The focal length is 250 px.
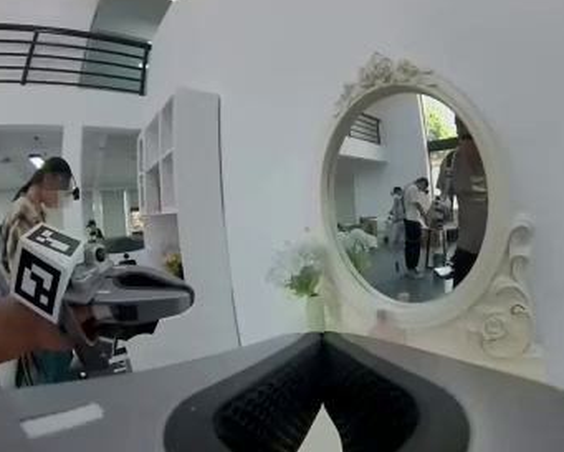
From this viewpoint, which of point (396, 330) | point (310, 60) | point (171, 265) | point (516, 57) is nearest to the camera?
point (516, 57)

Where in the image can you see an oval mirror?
(412, 207)

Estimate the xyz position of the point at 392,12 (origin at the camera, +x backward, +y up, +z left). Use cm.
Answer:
(-49.9, 58.3, -28.3)

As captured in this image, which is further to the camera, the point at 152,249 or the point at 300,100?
the point at 152,249

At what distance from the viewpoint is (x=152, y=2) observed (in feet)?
10.137

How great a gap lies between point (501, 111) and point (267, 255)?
0.976 meters

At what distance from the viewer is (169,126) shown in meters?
1.467

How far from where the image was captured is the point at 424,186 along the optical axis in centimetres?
54.3

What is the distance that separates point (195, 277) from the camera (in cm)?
136.7

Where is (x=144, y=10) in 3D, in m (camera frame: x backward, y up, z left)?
(-3.166, 3.479, 2.448)

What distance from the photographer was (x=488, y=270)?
1.370ft

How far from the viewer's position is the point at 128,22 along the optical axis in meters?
3.222

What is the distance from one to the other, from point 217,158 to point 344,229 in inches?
37.16

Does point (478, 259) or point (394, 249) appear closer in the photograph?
point (478, 259)

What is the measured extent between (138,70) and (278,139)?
368.6 cm

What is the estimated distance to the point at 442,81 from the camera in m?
0.437

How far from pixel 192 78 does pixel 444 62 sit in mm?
1827

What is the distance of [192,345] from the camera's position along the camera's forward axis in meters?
1.352
